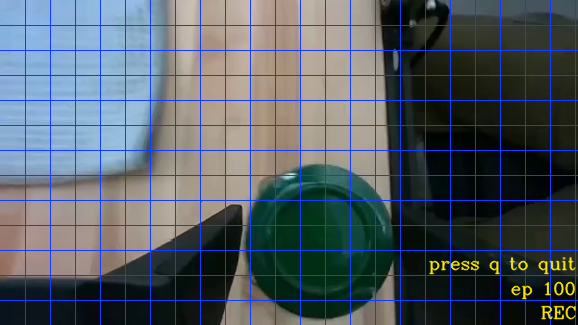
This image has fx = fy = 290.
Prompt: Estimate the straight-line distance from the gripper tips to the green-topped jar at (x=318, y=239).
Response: roughly 23mm

